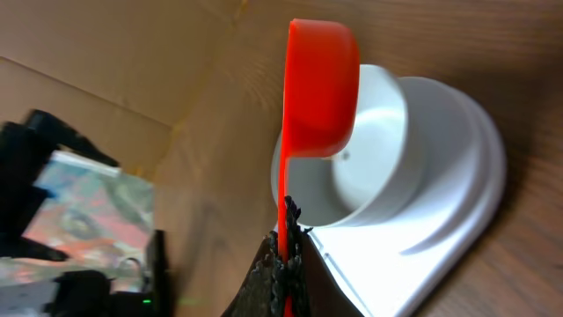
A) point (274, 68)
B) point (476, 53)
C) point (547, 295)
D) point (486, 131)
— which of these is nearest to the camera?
point (547, 295)

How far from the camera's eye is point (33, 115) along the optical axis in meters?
0.280

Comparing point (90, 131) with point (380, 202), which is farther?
point (90, 131)

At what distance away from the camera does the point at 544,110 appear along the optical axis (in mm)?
177

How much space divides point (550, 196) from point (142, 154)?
1004 mm

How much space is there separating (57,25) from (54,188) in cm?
49.8

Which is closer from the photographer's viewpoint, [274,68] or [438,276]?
[438,276]

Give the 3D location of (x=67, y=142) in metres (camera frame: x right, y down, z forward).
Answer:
(-0.211, -0.015, 0.282)

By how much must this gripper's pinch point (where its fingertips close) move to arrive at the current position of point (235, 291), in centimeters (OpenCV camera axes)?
(-5.6, 13.9, 27.1)

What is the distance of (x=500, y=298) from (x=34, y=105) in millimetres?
1053

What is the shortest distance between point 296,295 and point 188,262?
0.500 metres

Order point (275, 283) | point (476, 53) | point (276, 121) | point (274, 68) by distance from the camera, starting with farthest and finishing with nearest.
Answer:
1. point (274, 68)
2. point (276, 121)
3. point (476, 53)
4. point (275, 283)

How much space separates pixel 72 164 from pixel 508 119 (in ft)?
3.543

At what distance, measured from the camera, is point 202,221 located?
52.4cm

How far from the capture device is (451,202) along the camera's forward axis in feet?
0.543

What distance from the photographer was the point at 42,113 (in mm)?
281

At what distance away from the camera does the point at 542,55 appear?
189 mm

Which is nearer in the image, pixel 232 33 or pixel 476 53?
pixel 476 53

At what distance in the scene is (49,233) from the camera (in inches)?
38.44

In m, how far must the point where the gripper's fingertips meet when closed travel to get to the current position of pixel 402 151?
0.091

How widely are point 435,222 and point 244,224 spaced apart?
0.283 meters

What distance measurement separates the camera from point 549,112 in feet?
0.575

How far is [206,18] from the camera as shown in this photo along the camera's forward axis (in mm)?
851

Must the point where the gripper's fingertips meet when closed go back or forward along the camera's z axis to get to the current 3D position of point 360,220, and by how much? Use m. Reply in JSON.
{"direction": "forward", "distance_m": 0.071}

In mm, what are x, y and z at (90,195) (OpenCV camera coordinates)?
(-644, 133, 967)

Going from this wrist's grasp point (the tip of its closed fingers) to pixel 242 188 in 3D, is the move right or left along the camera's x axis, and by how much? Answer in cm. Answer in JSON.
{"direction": "left", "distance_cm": 5.7}

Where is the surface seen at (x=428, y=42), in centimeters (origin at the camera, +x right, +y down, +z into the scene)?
(14.1, -10.8, 26.7)
